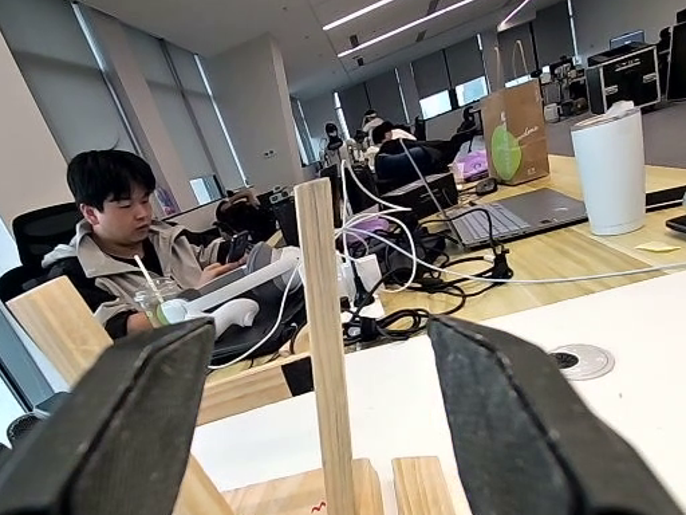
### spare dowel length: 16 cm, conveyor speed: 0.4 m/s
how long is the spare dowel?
The spare dowel is 16 cm long.

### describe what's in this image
An open-plan office seen past two dark gripper fingers and some wooden pieces, with a person seated at left looking at a handheld device and desks holding a laptop, tangled cables, a white tumbler and a paper bag.

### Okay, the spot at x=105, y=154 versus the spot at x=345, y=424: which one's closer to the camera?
spot at x=345, y=424

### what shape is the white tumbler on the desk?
It's roughly cylindrical, like a tall cup.

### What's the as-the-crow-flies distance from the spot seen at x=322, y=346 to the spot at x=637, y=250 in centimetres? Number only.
55

